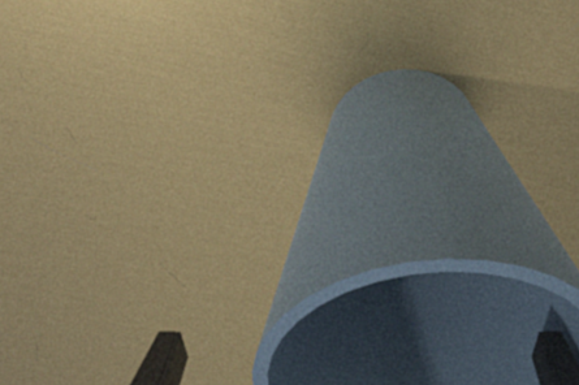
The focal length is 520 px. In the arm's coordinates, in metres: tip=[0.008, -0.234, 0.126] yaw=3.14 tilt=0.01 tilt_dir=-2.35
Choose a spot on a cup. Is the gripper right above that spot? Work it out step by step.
Cup: at (420, 331)
Spot straight below the gripper: (359, 152)
Gap right in the picture ~ 0.018 m
Gap up in the picture ~ -0.025 m
Picture right, in the arm's axes = (cos(yaw), sin(yaw)) = (cos(3.14), sin(3.14)) = (-1.000, 0.002)
Picture up, in the arm's axes = (-sin(yaw), cos(yaw)) = (-0.002, -1.000)
Move = gap right * picture right + gap up * picture up = 0.018 * (-1.000, 0.002) + (-0.025) * (-0.002, -1.000) = (-0.018, 0.025) m
New position = tip + move = (0.008, -0.234) + (-0.018, 0.025) = (-0.010, -0.209) m
Length of the move = sqrt((-0.018)**2 + 0.025**2) = 0.031 m
Lined up (within 0.02 m)? 0.031 >= 0.02, so no
